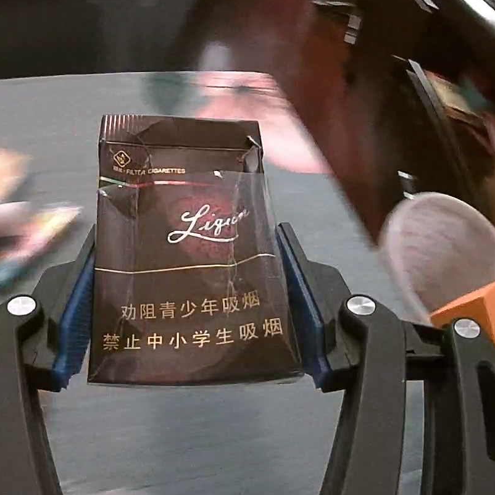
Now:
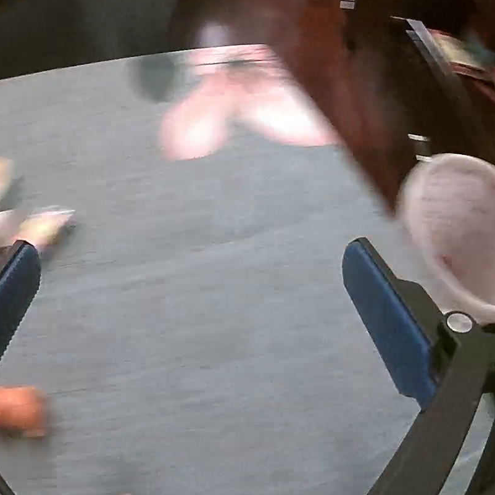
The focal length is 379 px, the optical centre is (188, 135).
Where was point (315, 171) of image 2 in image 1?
[306, 196]
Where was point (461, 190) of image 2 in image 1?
[442, 228]
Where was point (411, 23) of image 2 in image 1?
[412, 64]
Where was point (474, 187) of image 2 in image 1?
[454, 227]
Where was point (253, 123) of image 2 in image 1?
hidden
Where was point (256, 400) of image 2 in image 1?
[237, 395]
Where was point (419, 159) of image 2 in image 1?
[405, 196]
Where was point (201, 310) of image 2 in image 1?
hidden
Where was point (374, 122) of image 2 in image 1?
[365, 156]
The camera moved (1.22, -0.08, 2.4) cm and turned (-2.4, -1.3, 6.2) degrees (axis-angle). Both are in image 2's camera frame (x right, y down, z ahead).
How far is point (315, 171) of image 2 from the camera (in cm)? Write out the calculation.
In image 1: (306, 196)
Lens distortion: too large to triangulate
Depth ≈ 27.3 cm
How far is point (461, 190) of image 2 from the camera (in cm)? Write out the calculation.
In image 1: (442, 228)
Lens distortion: too large to triangulate
Depth ≈ 42.1 cm
